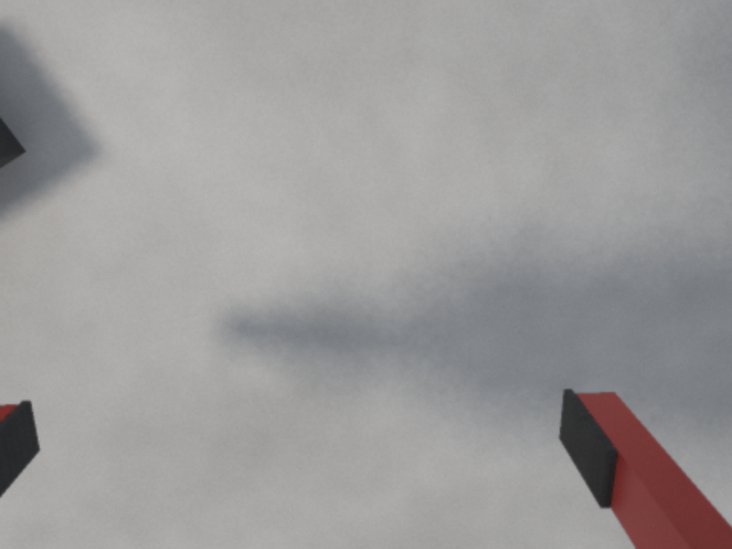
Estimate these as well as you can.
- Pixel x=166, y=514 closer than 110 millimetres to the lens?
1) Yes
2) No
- 2
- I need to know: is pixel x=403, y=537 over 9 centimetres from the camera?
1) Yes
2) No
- 1
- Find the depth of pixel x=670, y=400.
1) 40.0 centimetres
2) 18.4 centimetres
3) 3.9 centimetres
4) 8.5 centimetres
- 2
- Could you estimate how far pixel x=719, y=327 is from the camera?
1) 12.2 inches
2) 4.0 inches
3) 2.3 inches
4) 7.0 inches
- 4
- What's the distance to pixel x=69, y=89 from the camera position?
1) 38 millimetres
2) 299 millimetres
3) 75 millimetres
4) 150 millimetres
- 4
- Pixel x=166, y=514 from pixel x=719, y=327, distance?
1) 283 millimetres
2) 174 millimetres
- 2
